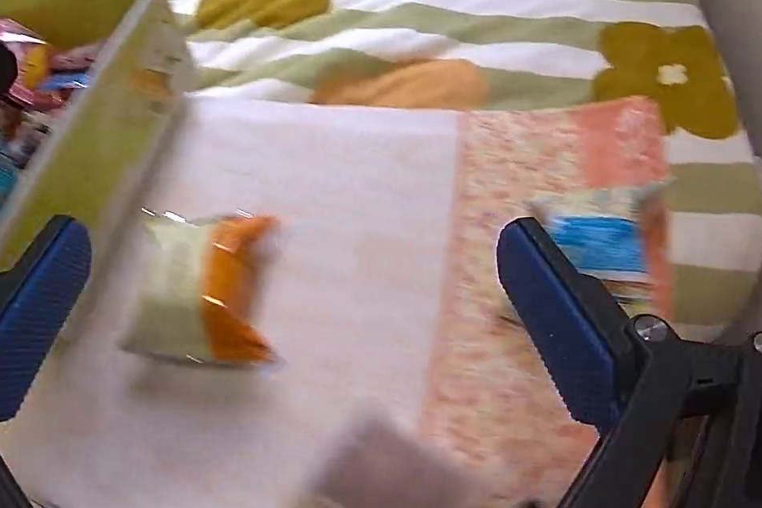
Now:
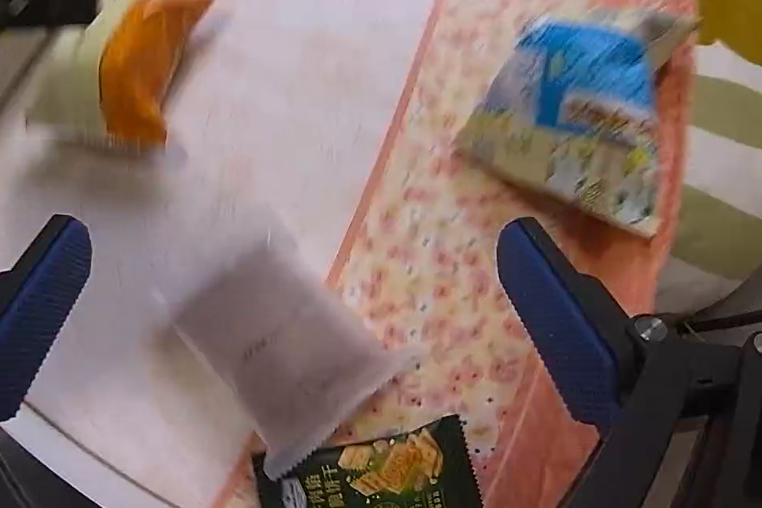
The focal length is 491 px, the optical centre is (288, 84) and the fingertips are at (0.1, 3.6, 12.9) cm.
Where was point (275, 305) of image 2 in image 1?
[394, 461]
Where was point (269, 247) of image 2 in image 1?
[380, 425]
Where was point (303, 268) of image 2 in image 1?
[402, 429]
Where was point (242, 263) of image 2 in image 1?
[363, 438]
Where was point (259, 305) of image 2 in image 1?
[386, 467]
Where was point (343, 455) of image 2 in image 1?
out of view
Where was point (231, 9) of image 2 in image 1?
[287, 225]
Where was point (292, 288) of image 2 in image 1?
[401, 446]
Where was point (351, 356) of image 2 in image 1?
[454, 480]
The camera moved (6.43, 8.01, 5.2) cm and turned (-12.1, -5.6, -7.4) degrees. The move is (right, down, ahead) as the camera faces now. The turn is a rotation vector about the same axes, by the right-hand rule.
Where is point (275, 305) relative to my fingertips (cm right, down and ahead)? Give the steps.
In image 1: (394, 461)
Lens distortion: too large to triangulate
Estimated depth ≈ 19.1 cm
Right of the camera ≈ -0.5 cm
Down from the camera ≈ 9.3 cm
Offset = (right, down, depth) - fingertips = (-0.5, 9.3, 19.1) - (0.1, 3.6, 12.9) = (-0.6, 5.7, 6.2) cm
Between the fingers? no
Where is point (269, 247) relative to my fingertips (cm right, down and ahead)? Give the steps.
In image 1: (380, 425)
Lens distortion: too large to triangulate
Estimated depth ≈ 21.4 cm
Right of the camera ≈ -0.9 cm
Down from the camera ≈ 7.4 cm
Offset = (right, down, depth) - fingertips = (-0.9, 7.4, 21.4) - (0.1, 3.6, 12.9) = (-1.0, 3.8, 8.5) cm
Between the fingers? no
